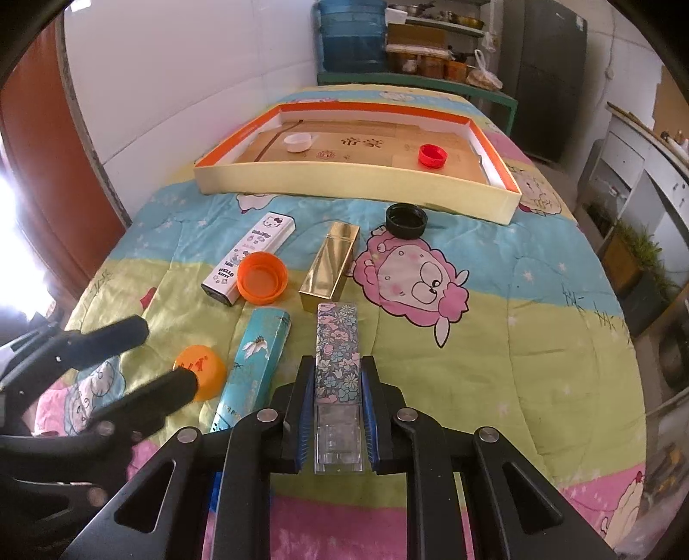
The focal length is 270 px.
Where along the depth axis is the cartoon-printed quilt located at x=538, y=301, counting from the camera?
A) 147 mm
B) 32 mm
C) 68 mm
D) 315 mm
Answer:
A
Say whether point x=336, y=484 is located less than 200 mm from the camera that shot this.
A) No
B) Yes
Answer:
B
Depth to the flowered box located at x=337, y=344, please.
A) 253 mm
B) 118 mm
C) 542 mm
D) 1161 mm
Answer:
B
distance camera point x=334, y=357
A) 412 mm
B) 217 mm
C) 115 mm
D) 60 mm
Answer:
C
